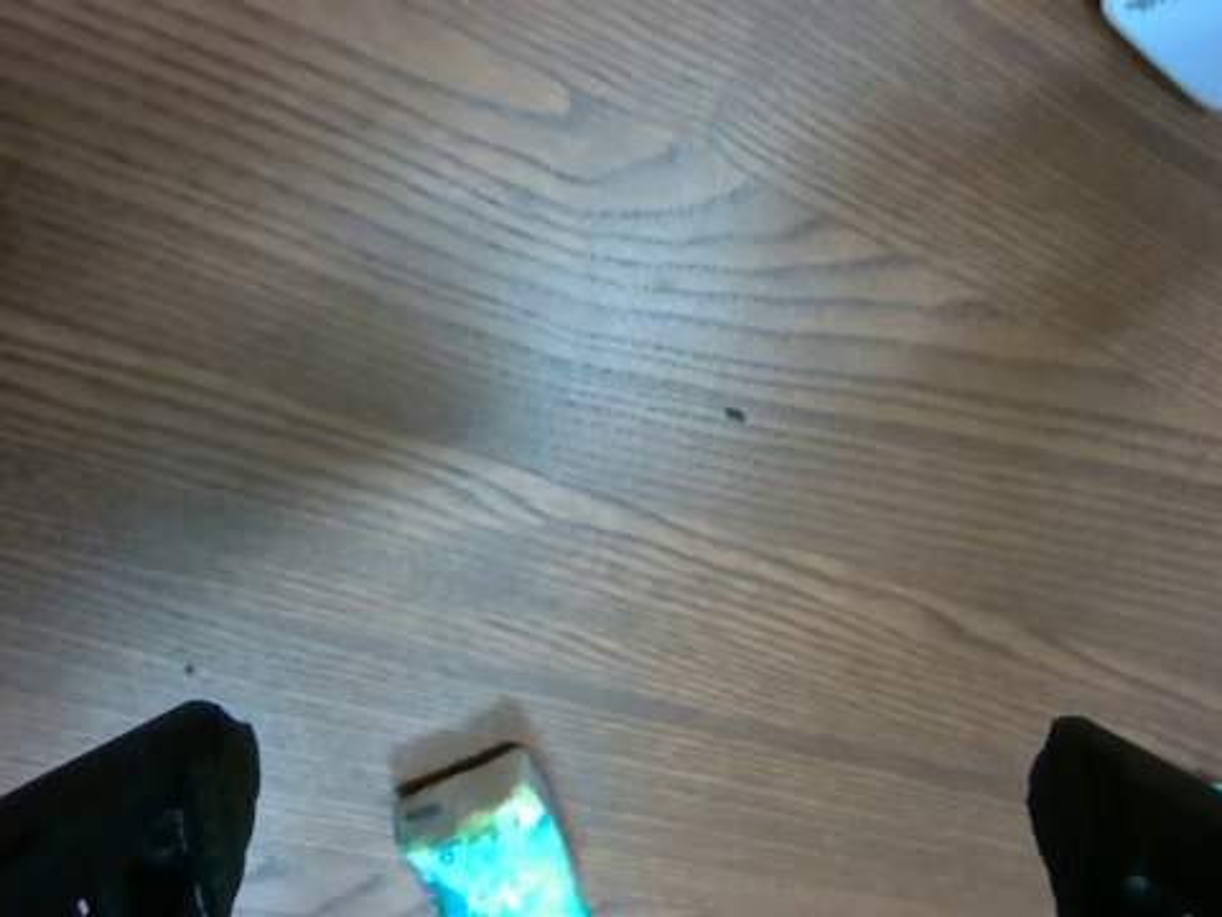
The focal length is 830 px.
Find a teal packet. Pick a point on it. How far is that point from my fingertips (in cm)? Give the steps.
Where the fingertips would meet: pixel (626, 754), depth: about 9.5 cm
Teal packet: pixel (474, 824), depth: about 28.0 cm
Forward = object depth - fingertip depth = 28.0 - 9.5 = 18.5 cm
Right of the fingertips: about -5.3 cm
Down from the fingertips: about 8.9 cm
Straight-line distance = sqrt(forward^2 + right^2 + down^2) = sqrt(18.5^2 + (-5.3)^2 + 8.9^2) = 21.2 cm
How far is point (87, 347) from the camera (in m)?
0.239
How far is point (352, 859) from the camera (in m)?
0.300
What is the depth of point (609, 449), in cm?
29.2
